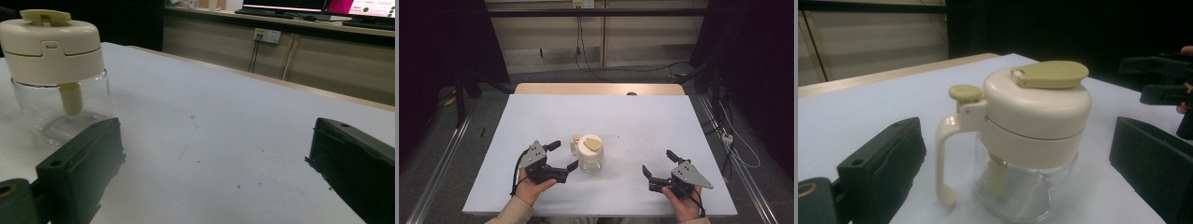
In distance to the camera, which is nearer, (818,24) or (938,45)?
(818,24)

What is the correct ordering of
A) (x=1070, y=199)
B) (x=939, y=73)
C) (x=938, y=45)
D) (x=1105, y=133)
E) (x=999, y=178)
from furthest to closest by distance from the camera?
(x=938, y=45), (x=939, y=73), (x=1105, y=133), (x=1070, y=199), (x=999, y=178)

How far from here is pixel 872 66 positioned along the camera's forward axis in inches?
54.66

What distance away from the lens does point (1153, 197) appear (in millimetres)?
62

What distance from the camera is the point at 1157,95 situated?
0.732 feet

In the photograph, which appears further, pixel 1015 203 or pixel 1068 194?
pixel 1068 194

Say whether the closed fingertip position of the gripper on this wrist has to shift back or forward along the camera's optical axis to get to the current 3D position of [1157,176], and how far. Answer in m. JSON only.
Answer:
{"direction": "back", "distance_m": 0.051}

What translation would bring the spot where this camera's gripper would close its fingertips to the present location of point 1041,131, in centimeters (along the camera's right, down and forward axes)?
(1.7, 0.5, 0.7)

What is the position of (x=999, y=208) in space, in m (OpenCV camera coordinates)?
(0.004, 0.081, 0.169)

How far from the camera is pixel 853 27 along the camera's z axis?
4.008ft

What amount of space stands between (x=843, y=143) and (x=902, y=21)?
1451 mm

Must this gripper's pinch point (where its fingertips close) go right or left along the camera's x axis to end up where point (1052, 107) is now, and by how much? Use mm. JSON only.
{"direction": "right", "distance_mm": 23}

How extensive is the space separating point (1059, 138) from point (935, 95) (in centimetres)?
27.7

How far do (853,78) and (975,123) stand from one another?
1.389 feet

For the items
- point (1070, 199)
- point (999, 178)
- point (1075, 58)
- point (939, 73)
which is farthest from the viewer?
point (1075, 58)

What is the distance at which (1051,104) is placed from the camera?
0.12 meters

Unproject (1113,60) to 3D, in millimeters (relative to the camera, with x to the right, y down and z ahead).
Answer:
(463, -197, 781)

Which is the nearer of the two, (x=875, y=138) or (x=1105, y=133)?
(x=875, y=138)

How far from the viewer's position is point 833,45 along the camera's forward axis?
1.18 metres

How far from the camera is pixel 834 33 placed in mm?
1168

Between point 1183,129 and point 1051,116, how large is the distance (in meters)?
0.29

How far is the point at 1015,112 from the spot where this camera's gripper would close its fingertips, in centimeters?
1.0

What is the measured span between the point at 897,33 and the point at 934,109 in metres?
1.38

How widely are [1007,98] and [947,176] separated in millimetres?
124

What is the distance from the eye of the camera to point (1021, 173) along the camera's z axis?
150 millimetres

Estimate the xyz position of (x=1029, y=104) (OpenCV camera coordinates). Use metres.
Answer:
(0.021, -0.004, 0.119)

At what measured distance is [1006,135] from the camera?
5.02 inches
